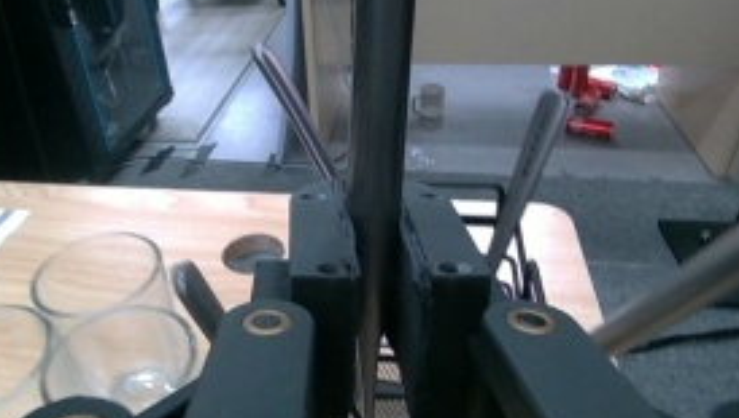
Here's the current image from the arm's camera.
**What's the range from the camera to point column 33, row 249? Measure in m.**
Roughly 0.463 m from the viewpoint.

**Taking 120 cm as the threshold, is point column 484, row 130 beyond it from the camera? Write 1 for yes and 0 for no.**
1

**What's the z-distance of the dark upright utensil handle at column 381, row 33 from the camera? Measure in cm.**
Around 7.9 cm.

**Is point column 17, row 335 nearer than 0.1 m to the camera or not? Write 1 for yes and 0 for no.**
0

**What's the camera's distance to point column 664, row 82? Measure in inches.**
Estimated at 82.3 in.

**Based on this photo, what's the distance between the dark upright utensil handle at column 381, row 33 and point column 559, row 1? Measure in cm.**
I get 157.6 cm.

